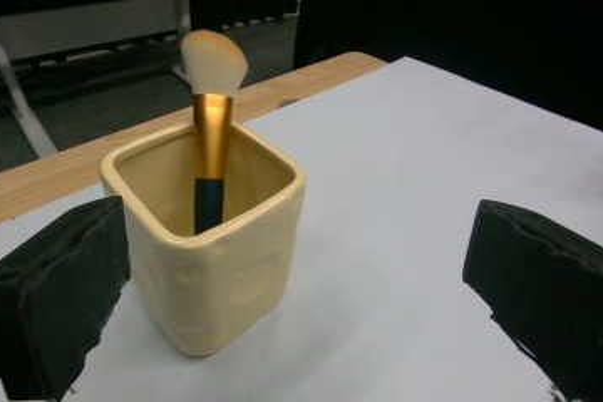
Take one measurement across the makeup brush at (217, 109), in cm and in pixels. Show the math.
True size: about 8.5 cm
Endpoints: (212, 33), (224, 193)
Apparent size = sqrt((224 - 212)^2 + (193 - 33)^2) = 160 px
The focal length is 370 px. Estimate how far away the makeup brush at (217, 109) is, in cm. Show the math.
Distance = focal length * true size / apparent size = 370 * 8.5 / 160 = 19.7 cm
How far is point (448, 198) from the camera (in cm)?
34.8
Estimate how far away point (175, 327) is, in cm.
19.8
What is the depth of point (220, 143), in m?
0.200
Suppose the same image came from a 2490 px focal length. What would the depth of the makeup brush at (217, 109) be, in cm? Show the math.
Distance = focal length * true size / apparent size = 2490 * 8.5 / 160 = 132.3 cm
